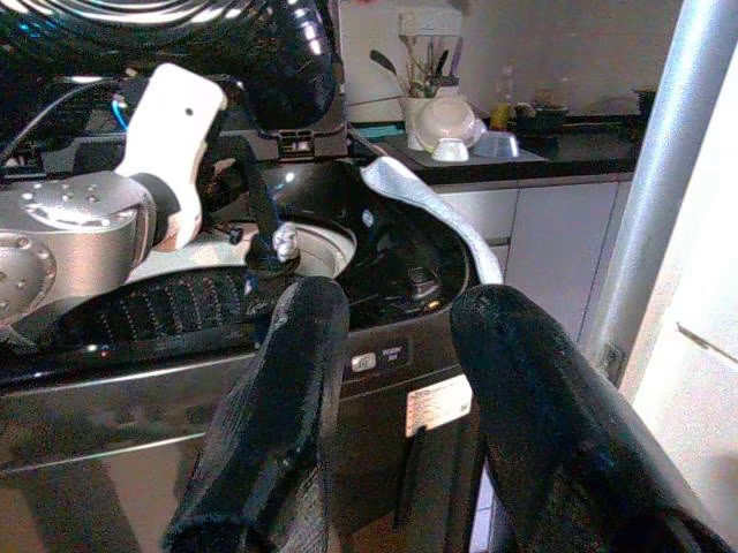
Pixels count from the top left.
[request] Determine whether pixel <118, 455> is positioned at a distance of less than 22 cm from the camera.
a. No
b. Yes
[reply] a
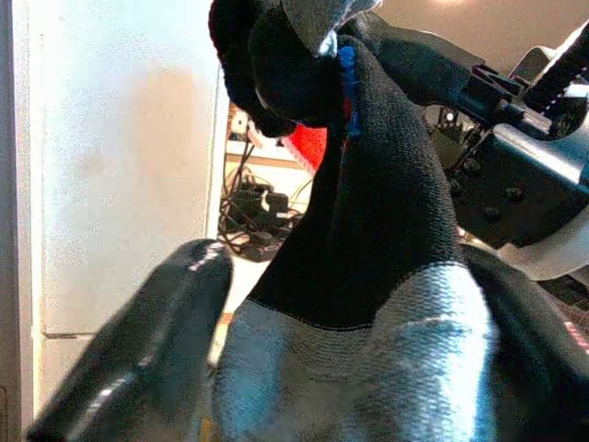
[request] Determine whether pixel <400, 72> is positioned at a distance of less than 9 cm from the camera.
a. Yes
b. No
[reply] b
